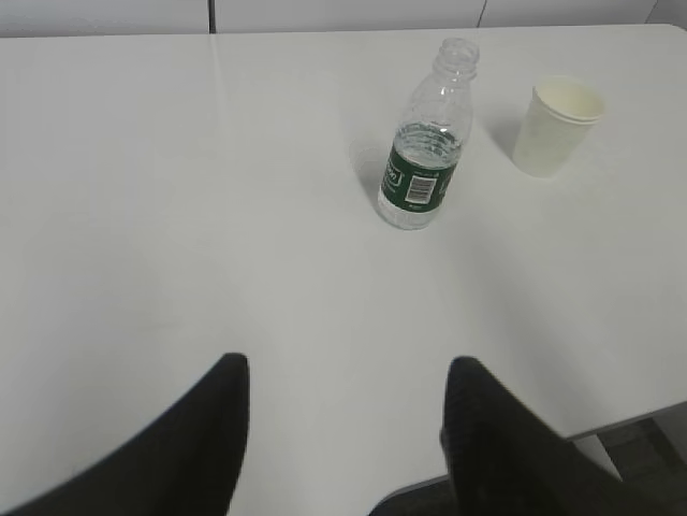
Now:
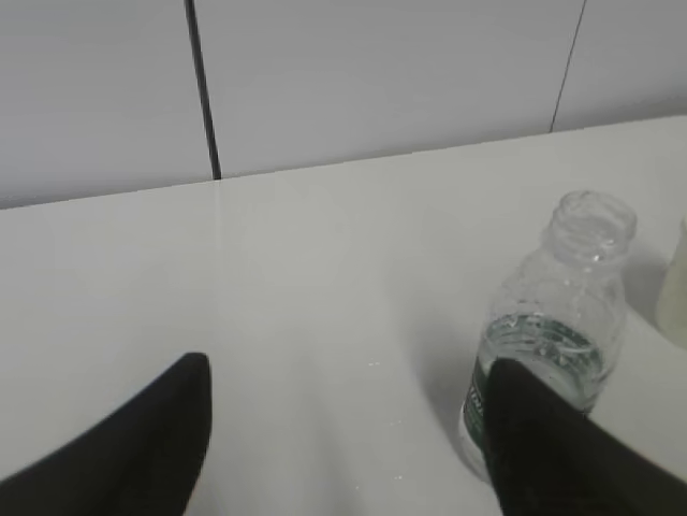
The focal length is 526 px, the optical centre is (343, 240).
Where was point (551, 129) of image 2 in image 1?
[480, 27]
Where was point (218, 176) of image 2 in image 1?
[213, 31]
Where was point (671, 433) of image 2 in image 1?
[502, 211]
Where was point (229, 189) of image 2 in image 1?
[224, 42]
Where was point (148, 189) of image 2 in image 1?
[158, 34]
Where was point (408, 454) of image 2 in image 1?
[346, 208]
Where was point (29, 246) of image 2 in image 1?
[71, 64]
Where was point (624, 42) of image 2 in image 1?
out of view
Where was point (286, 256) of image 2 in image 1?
[269, 93]
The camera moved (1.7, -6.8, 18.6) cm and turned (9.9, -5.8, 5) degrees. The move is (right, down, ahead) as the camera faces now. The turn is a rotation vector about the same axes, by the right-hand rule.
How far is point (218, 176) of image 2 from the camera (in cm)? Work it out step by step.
Match in image 1: (213, 31)
Lens distortion: small
With the camera's turn undone = (213, 31) rotated by (-9.9, 5.8, -5) degrees = (261, 142)
Shift in x = 261 − 218 = 43 px
Pixels from centre = 261 − 343 = -82 px
Depth = (focal length × move right − pixels from centre × move ahead) / shift = (526 × 1.7 − (-82) × 18.6) / 43 = (894.2 − (-1525.2)) / 43 = 2419.4 / 43 = 56.3 cm
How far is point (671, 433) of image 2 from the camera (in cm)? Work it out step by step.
Match in image 1: (502, 211)
Lens distortion: small
With the camera's turn undone = (502, 211) rotated by (-9.9, 5.8, -5) degrees = (564, 286)
Shift in y = 286 − 433 = -147 px
Pixels from centre = 286 − 240 = 46 px
Depth = (focal length × move down − pixels from centre × move ahead) / shift = (526 × (-6.8) − 46 × 18.6) / (-147) = (-3576.8 − 855.6) / (-147) = -4432.4 / (-147) = 30.2 cm
